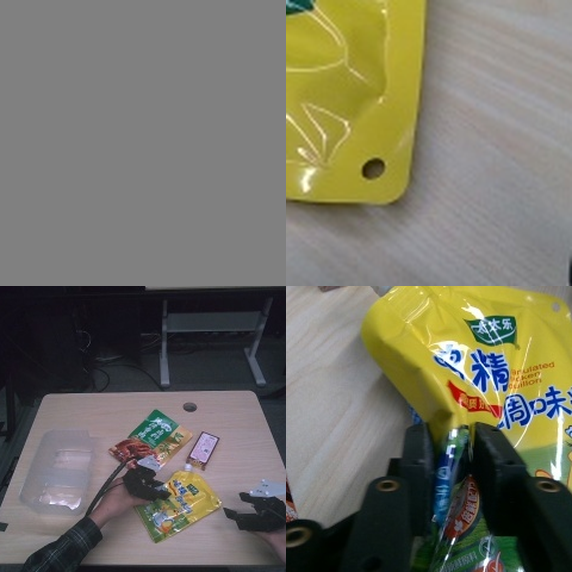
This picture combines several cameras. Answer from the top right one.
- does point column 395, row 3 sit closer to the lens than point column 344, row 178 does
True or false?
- False
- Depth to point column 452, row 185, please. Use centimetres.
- The depth is 15.7 centimeters.
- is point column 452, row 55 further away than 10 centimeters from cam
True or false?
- True
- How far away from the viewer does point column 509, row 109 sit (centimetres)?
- About 17.3 centimeters.
